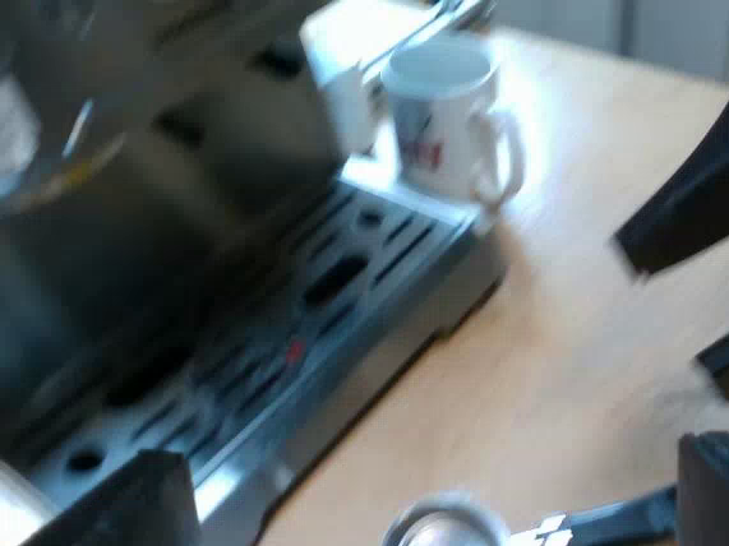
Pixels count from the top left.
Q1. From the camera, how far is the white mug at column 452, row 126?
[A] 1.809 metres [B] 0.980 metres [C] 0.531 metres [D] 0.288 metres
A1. [C]

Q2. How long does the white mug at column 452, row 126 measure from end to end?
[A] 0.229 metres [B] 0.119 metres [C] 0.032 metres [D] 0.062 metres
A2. [B]

